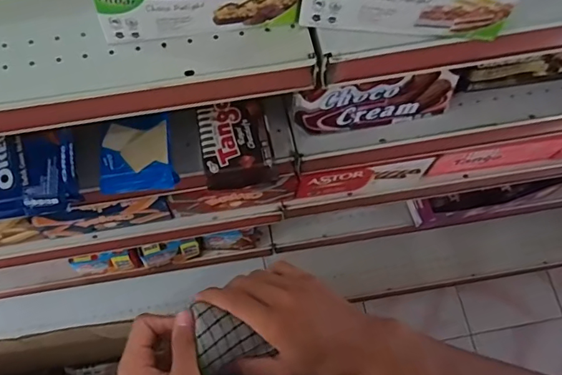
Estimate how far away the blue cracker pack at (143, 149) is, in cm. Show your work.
Endpoints: (139, 117), (139, 194)
Real size: about 9.6 cm
Size in pixels = 194 - 117 = 77 px
Focal length: about 470 px
Distance = focal length * real size / size in pixels = 470 * 9.6 / 77 = 58.6 cm
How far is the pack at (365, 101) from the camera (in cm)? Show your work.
Endpoints: (293, 115), (455, 91)
Real size: about 21.1 cm
Size in pixels = sqrt((455 - 293)^2 + (115 - 91)^2) = 164 px
Distance = focal length * real size / size in pixels = 470 * 21.1 / 164 = 60.5 cm
